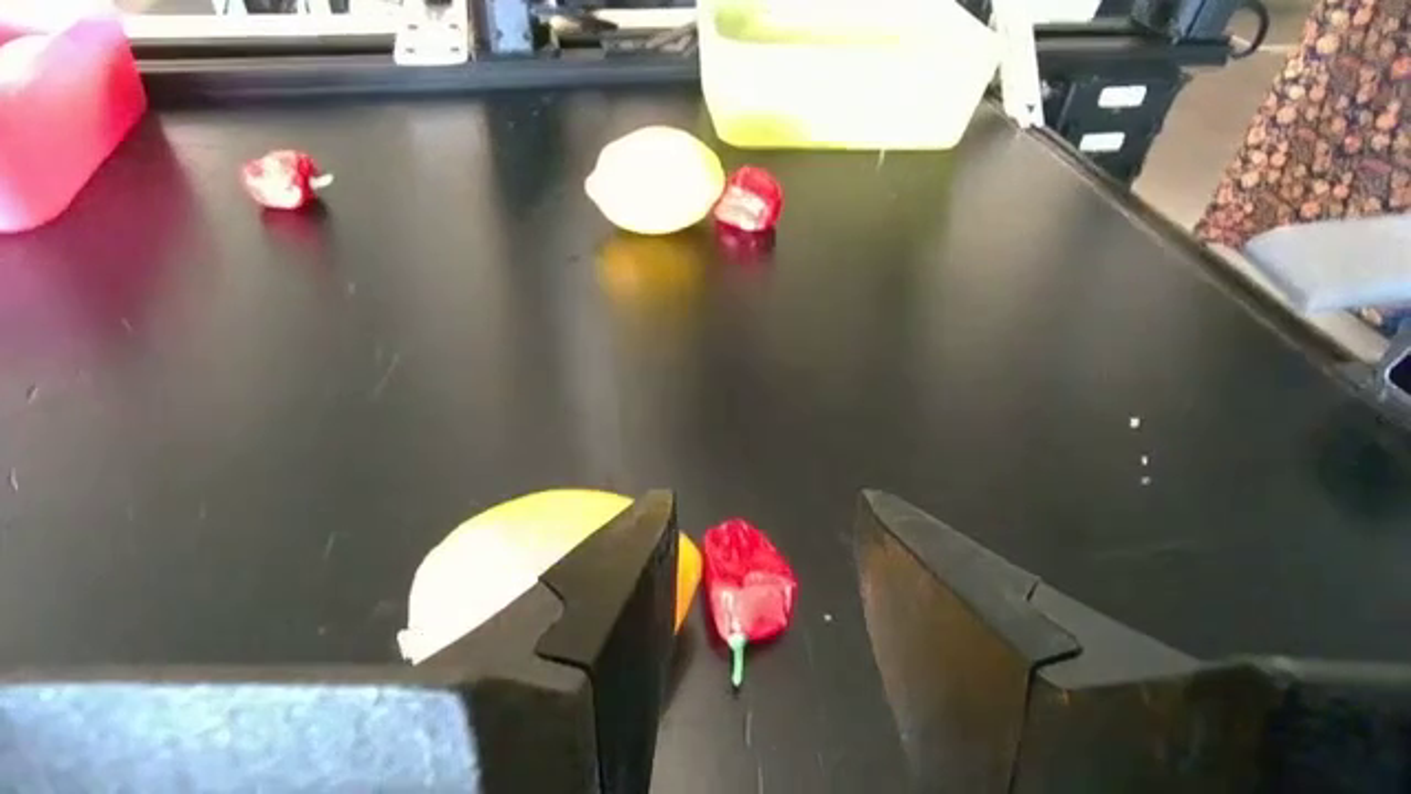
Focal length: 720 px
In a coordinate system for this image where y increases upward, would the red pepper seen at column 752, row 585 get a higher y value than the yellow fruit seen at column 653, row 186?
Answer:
No
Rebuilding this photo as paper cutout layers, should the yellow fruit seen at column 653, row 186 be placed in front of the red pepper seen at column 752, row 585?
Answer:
No
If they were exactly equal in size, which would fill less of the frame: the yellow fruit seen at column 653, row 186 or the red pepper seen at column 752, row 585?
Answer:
The yellow fruit
